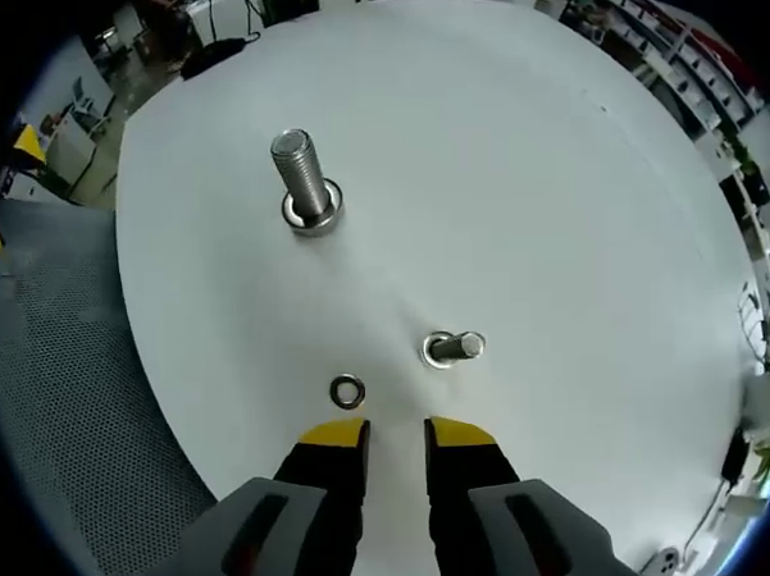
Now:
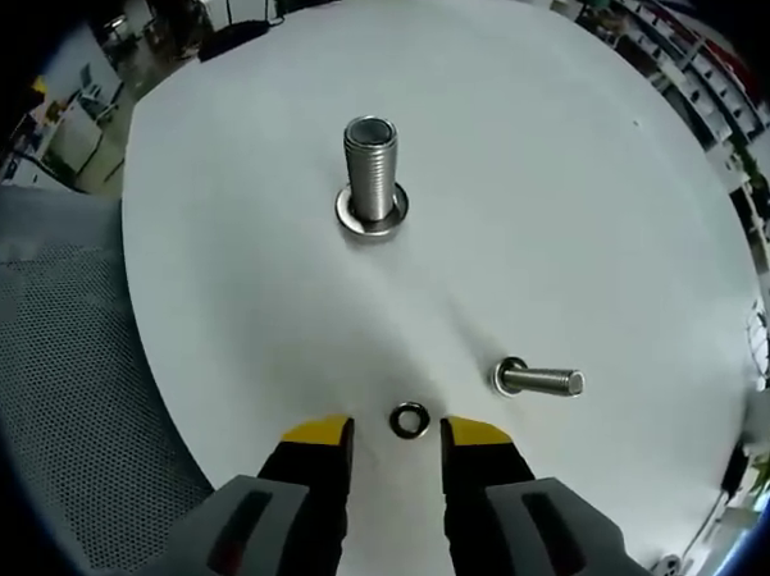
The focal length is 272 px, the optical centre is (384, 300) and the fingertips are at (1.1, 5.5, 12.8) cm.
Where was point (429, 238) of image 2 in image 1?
[366, 229]
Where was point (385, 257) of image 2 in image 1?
[325, 249]
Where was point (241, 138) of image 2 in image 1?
[215, 150]
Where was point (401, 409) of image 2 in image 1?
[338, 381]
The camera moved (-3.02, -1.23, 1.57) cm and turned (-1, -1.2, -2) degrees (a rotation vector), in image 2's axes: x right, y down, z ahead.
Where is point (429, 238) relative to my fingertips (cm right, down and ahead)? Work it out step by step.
Same point in image 1: (366, 229)
Lens distortion: small
Corrected for the turn = (366, 229) rotated by (1, 1.2, 2) degrees = (374, 223)
Shift in x = 374 − 429 = -55 px
Pixels from centre = 374 − 384 = -10 px
Depth = (focal length × move right − pixels from centre × move ahead) / shift = (272 × (-3.02) − (-10) × 1.57) / (-55) = (-821.44 − (-15.7)) / (-55) = -805.74 / (-55) = 14.6 cm
Right of the camera = (x − centre x) × depth / focal length = (429 − 384) × 14.6 / 272 = 2.4 cm
Down from the camera = (y − centre y) × depth / focal length = (238 − 300) × 14.6 / 272 = -3.3 cm
From the fingertips = (right, down, depth) − fingertips = (2.4, -3.3, 14.6) − (1.1, 5.5, 12.8) = (1.3, -8.8, 1.8) cm
Between the fingers? no
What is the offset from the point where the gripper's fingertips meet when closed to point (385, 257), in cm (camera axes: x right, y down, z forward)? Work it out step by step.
Same point in image 1: (325, 249)
Lens distortion: small
Corrected for the turn = (325, 249) rotated by (1, 1.2, 2) degrees = (333, 242)
Shift in x = 333 − 385 = -52 px
Pixels from centre = 333 − 384 = -51 px
Depth = (focal length × move right − pixels from centre × move ahead) / shift = (272 × (-3.02) − (-51) × 1.57) / (-52) = (-821.44 − (-80.07)) / (-52) = -741.37 / (-52) = 14.3 cm
Right of the camera = (x − centre x) × depth / focal length = (385 − 384) × 14.3 / 272 = 0.1 cm
Down from the camera = (y − centre y) × depth / focal length = (257 − 300) × 14.3 / 272 = -2.3 cm
From the fingertips = (right, down, depth) − fingertips = (0.1, -2.3, 14.3) − (1.1, 5.5, 12.8) = (-1.0, -7.8, 1.5) cm
Between the fingers? no
